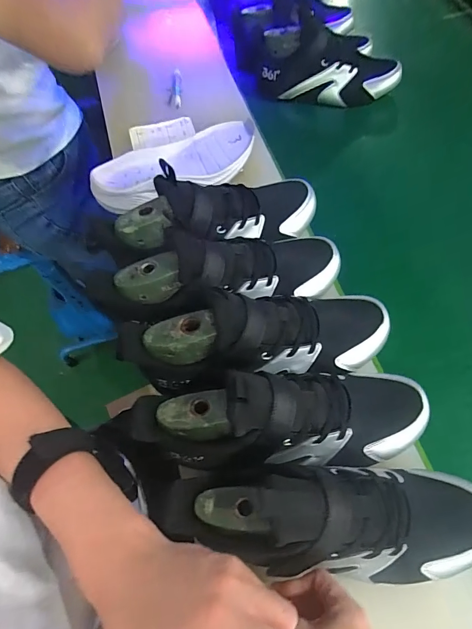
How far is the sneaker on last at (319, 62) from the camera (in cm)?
67.6
